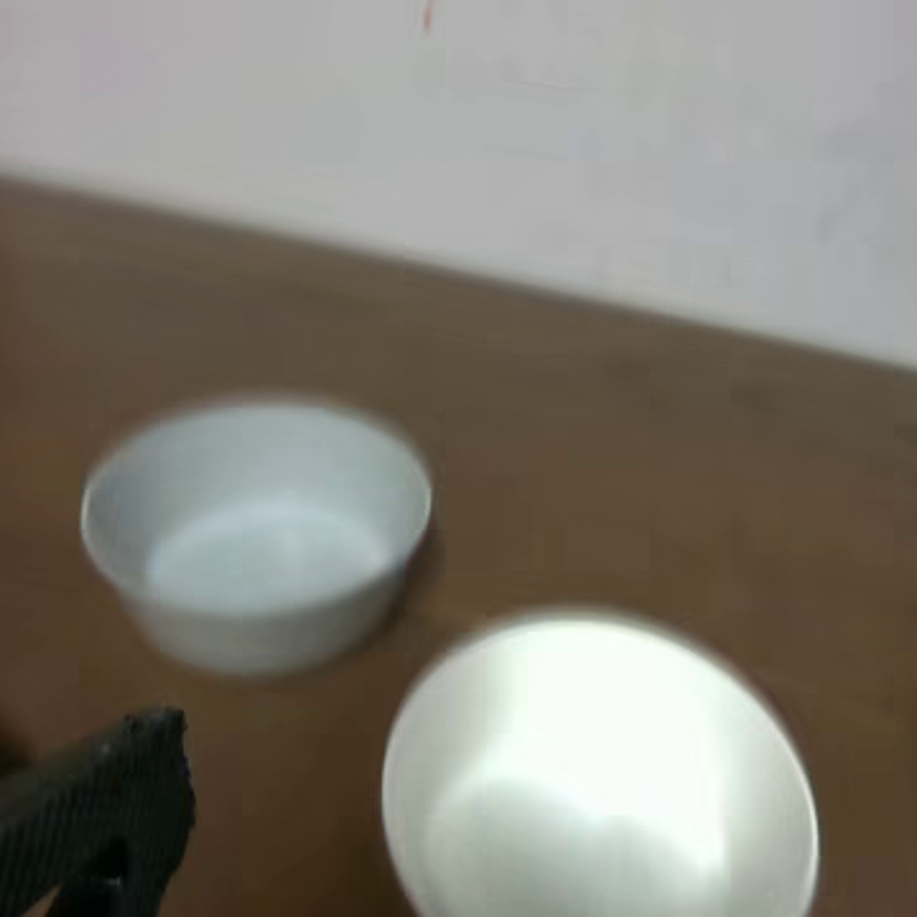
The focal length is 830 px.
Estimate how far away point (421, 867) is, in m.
0.236
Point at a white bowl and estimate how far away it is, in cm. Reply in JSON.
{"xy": [599, 790], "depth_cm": 27.2}
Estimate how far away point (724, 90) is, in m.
0.514
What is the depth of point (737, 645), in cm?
34.3
